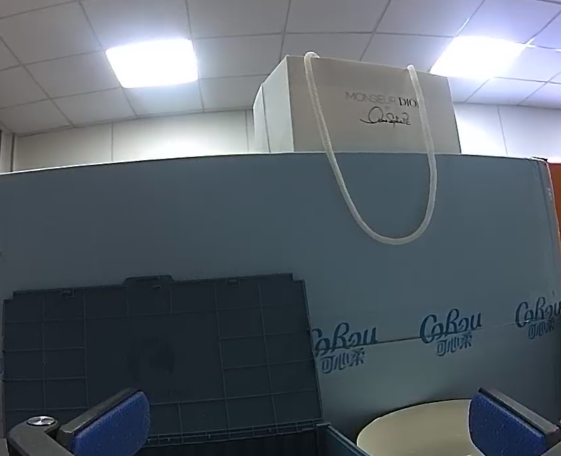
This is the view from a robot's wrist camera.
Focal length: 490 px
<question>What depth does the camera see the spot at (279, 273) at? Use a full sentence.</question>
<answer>In this image, the depth of the spot at (279, 273) is roughly 0.333 metres.</answer>
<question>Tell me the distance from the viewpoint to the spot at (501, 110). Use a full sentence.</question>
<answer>The camera's distance to the spot at (501, 110) comes out to 4.249 metres.</answer>
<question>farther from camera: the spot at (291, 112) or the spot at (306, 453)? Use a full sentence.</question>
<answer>Given the spot at (291, 112) and the spot at (306, 453), the farther one from the lens is the spot at (291, 112).</answer>
